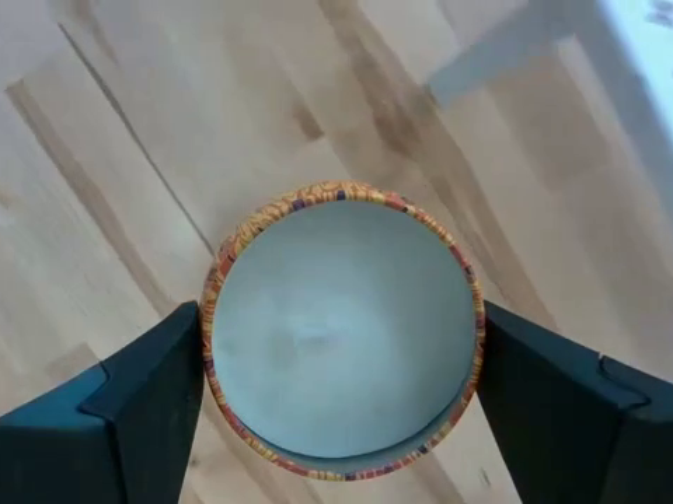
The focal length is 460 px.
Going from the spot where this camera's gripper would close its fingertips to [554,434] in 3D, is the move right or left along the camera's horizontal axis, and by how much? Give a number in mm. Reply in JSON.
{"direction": "right", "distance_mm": 35}

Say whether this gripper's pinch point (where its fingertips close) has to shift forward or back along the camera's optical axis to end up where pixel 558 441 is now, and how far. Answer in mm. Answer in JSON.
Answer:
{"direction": "back", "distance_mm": 30}

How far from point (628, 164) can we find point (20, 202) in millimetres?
338

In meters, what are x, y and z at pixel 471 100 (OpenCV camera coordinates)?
(0.073, -0.083, 0.255)

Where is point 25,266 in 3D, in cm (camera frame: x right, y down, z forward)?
(-17.2, 0.8, 23.8)

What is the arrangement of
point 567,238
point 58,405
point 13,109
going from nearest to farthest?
point 58,405
point 13,109
point 567,238

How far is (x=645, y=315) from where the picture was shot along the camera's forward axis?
0.916ft

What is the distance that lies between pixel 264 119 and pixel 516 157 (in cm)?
14.1

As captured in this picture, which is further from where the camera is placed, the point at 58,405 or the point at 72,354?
the point at 72,354

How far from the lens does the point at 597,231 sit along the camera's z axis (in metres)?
0.271

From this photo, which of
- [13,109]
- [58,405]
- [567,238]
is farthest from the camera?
[567,238]

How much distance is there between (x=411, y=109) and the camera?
25.2 cm

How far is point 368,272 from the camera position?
0.326 ft

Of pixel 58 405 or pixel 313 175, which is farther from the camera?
pixel 313 175

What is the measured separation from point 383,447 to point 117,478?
0.199 ft

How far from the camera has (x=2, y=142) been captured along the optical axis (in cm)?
23.0

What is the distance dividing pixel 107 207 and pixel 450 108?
7.70 inches

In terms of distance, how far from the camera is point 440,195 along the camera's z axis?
0.850ft

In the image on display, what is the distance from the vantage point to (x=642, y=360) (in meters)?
0.283

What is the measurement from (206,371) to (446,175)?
200 mm

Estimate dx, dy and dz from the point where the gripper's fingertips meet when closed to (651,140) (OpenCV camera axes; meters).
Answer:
(0.083, -0.048, 0.019)

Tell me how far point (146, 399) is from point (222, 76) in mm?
210

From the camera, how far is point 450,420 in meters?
0.099

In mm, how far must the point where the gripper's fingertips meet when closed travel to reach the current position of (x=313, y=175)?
154

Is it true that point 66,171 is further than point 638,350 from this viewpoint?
No

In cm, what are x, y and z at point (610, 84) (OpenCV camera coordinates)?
(7.5, -4.6, 12.9)

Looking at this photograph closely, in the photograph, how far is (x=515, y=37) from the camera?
157 mm
